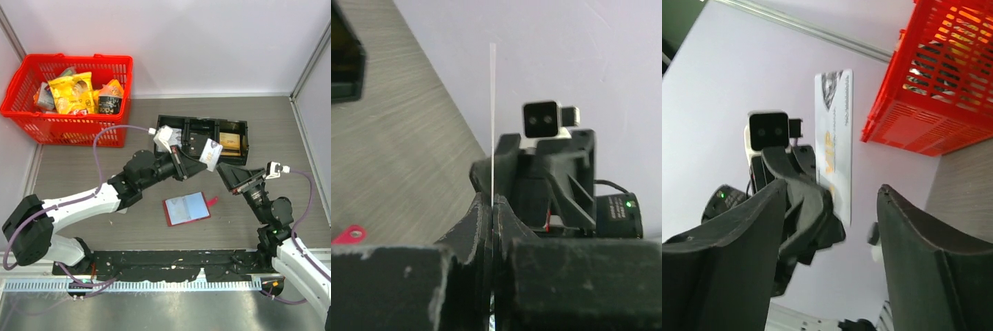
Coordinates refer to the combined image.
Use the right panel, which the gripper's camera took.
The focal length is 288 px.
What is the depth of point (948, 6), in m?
0.52
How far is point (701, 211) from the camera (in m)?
0.83
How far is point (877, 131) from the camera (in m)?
0.74
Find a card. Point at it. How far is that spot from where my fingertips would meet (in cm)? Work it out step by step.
Where the fingertips would meet: at (830, 189), depth ≈ 14.9 cm
Card: at (834, 144), depth ≈ 19.3 cm
Forward = object depth - fingertip depth = 19.3 - 14.9 = 4.4 cm
Right of the fingertips ≈ 0.2 cm
Down from the fingertips ≈ -2.5 cm
Distance = √(forward² + right² + down²) = √(4.4² + 0.2² + (-2.5)²) = 5.1 cm
